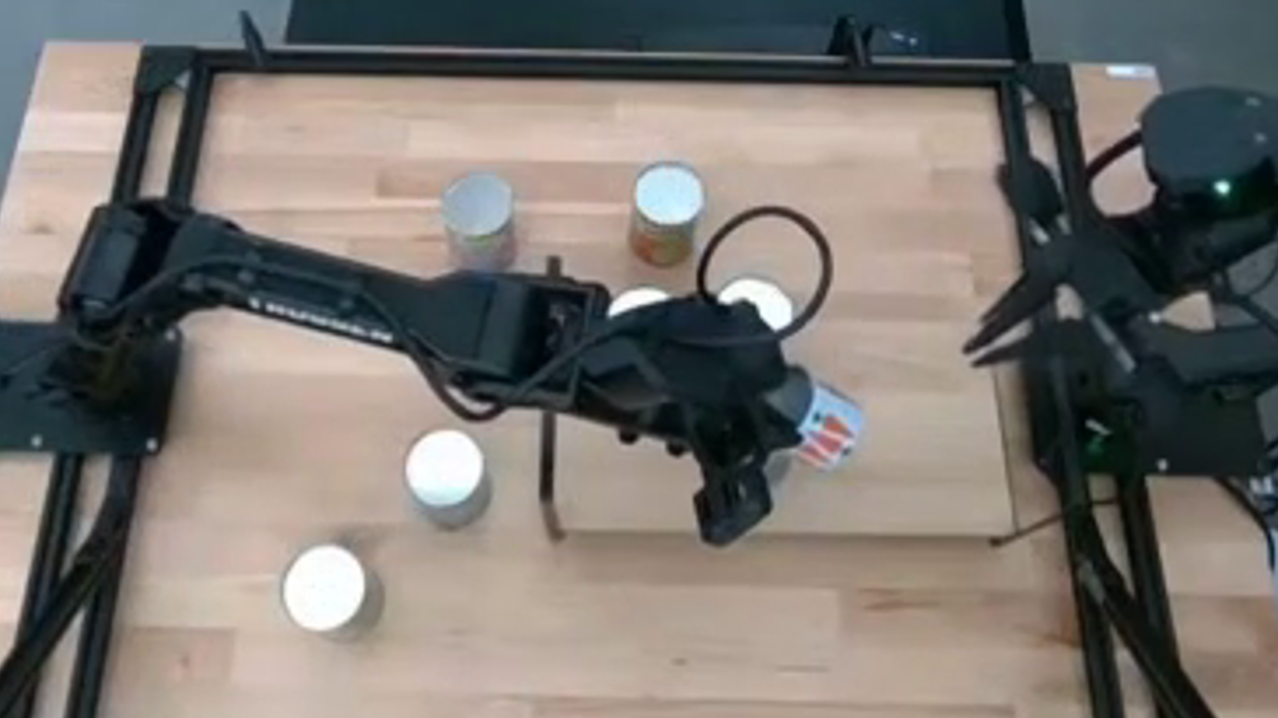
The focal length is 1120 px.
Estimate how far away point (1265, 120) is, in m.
0.59
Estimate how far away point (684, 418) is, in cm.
72.6
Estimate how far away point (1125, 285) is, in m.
0.63
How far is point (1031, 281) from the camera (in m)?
0.71
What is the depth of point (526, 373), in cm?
67.0
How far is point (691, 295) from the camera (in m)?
0.80
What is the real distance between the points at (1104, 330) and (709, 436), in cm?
25.8
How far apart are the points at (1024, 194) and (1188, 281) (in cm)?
10.8
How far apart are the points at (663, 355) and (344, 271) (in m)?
0.20
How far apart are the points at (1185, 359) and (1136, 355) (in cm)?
25.0
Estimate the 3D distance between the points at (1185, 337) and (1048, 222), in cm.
26.9
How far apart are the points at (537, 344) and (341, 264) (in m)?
0.13
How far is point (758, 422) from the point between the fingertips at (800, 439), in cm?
7.5
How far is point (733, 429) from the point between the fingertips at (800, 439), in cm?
9.3
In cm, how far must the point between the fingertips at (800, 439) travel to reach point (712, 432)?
10.0
